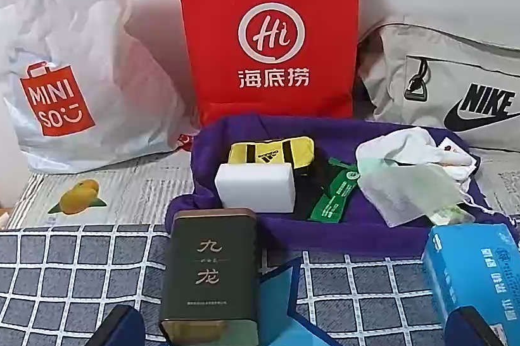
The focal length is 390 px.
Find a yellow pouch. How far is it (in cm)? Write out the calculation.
Pixel: (296, 152)
Opposite edges: (229, 152), (313, 152)
Apparent size = 313 − 229 = 84 px
Actual size ≈ 10.5 cm
Distance = focal length × actual size ÷ apparent size = 390 × 10.5 ÷ 84 = 48.8 cm
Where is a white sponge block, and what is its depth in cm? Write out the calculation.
Pixel: (264, 188)
Opposite edges: (216, 188), (294, 188)
Apparent size = 294 − 216 = 78 px
Actual size ≈ 8.4 cm
Distance = focal length × actual size ÷ apparent size = 390 × 8.4 ÷ 78 = 42.0 cm
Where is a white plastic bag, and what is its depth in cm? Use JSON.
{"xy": [88, 97], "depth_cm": 40.3}
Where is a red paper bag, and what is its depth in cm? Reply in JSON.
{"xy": [268, 9], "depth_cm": 44.4}
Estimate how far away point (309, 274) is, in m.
0.382
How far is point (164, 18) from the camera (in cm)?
53.8
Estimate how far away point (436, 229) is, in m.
0.360
